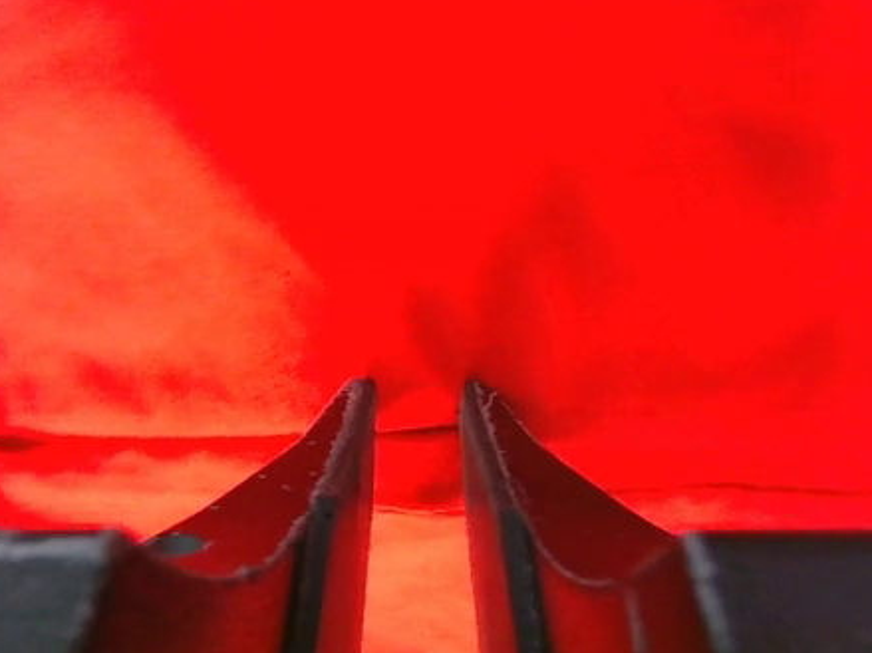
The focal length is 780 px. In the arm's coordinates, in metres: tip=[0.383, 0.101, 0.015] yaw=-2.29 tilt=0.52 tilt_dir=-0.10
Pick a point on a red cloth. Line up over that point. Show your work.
Red cloth: pixel (630, 122)
Spot straight below the gripper: (421, 392)
Offset right in the image ≈ 0.033 m
Offset up in the image ≈ 0.053 m
Image right, in the arm's axes = (cos(yaw), sin(yaw)) = (cos(-2.29), sin(-2.29)) = (-0.659, -0.752)
Image up, in the arm's axes = (-sin(yaw), cos(yaw)) = (0.752, -0.659)
Move = offset right × image right + offset up × image up = 0.033 × (-0.659, -0.752) + 0.053 × (0.752, -0.659) = (0.018, -0.060) m
Goal = tip + move = (0.383, 0.101) + (0.018, -0.060) = (0.401, 0.041) m
Distance to move = √(0.018² + (-0.060)²) = 0.063 m
Lined up to begin with (within 0.02 m)? 0.063 ≥ 0.02, so no
